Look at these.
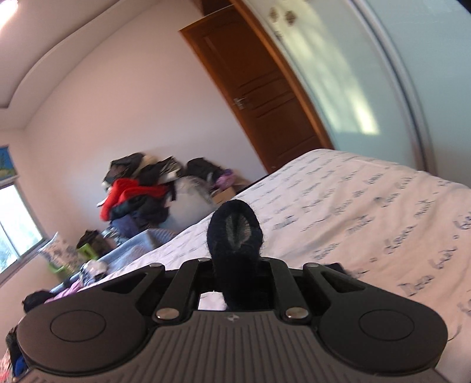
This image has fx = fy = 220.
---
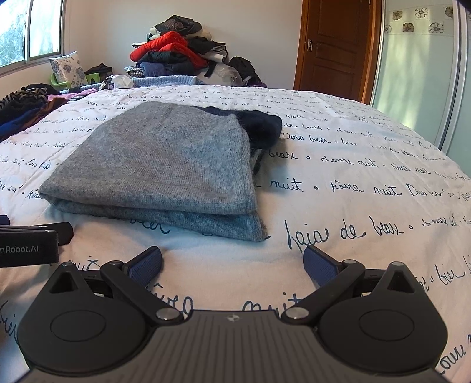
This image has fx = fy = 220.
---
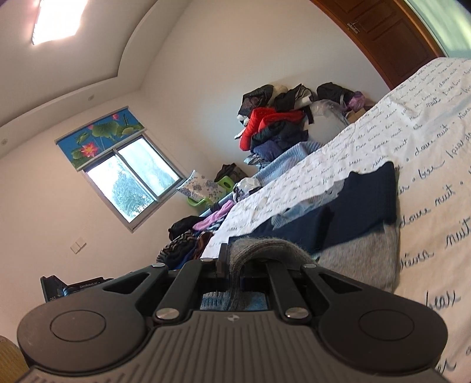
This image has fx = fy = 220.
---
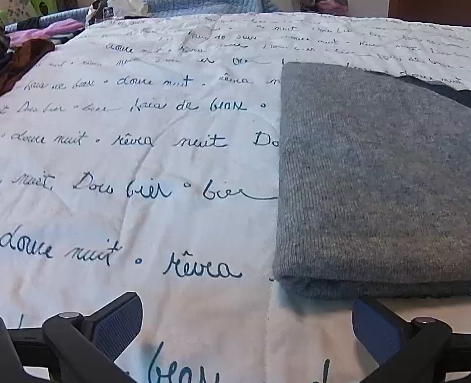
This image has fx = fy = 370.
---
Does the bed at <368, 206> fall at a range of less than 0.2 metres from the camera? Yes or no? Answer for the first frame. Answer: No
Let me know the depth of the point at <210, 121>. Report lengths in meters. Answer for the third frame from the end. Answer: ~0.23 metres
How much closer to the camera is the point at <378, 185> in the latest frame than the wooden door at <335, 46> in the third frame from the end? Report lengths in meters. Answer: 1.71 metres
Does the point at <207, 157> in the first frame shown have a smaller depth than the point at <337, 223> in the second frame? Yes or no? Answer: No
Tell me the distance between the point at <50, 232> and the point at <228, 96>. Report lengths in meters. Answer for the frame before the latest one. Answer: ~2.67 metres
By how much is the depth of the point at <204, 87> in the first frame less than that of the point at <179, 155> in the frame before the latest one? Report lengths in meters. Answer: 0.93 metres
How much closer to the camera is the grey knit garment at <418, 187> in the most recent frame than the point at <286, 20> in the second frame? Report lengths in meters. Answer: 1.63 metres
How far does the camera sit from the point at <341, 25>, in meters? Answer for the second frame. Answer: ~1.73 metres
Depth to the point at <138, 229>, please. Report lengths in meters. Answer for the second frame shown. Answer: ~0.16 metres
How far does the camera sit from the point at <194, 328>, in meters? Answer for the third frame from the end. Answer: ~0.05 metres
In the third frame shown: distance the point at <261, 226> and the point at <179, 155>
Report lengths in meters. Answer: ~2.80 metres
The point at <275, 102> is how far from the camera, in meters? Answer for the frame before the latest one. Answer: ~2.06 metres
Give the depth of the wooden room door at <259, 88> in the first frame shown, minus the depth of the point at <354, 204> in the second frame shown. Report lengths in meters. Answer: 2.06 metres
